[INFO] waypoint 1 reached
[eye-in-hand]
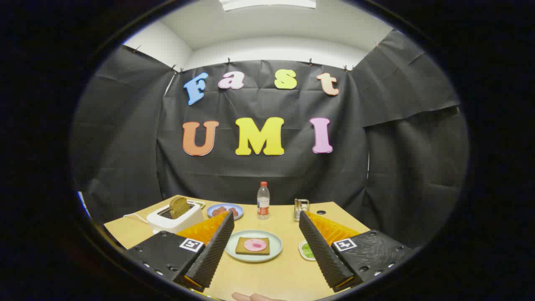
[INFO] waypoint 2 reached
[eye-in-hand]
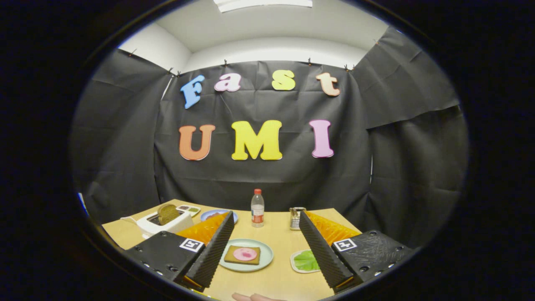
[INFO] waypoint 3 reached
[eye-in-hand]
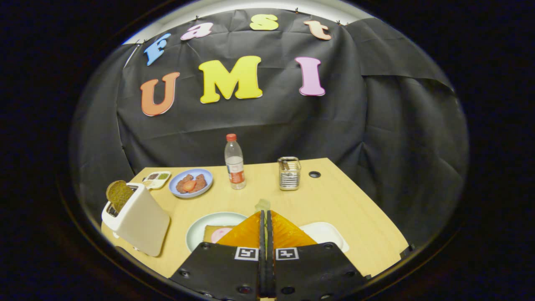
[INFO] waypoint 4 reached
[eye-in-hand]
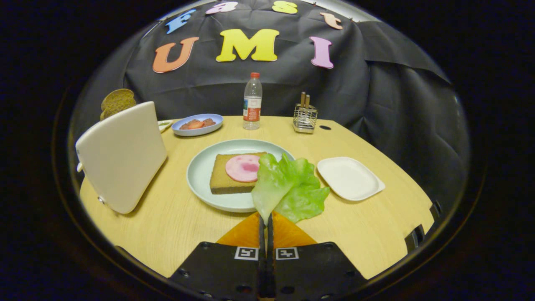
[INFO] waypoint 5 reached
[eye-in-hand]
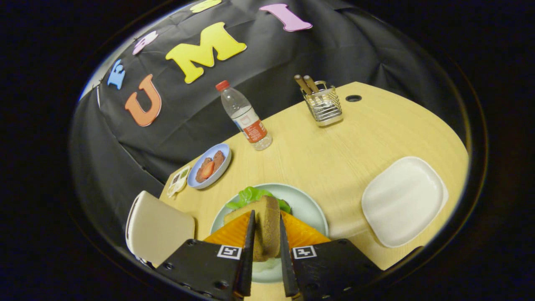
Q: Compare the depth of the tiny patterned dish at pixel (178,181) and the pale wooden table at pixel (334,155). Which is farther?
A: The tiny patterned dish
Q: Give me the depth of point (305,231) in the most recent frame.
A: 9.3 cm
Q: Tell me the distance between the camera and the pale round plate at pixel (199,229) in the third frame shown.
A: 26.5 cm
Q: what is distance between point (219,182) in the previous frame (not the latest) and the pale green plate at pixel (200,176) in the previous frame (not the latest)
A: 5.3 cm
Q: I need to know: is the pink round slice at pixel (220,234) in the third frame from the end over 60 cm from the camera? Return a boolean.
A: False
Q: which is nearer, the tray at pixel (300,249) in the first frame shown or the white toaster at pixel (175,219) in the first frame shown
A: The white toaster
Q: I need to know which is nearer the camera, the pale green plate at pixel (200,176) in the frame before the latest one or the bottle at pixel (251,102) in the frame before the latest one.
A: The pale green plate
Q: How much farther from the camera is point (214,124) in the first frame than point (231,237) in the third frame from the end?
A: 86.7 cm
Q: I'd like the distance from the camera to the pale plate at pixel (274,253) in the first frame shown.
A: 31.8 cm
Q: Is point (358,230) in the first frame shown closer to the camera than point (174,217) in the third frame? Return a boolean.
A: False
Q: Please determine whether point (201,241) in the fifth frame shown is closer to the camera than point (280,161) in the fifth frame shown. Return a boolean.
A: True
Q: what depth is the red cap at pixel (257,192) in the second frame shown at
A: 57.0 cm
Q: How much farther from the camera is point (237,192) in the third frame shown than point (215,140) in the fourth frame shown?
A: 8.9 cm
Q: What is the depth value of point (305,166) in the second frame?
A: 90.7 cm
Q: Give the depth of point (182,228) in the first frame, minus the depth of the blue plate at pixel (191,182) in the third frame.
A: -20.1 cm
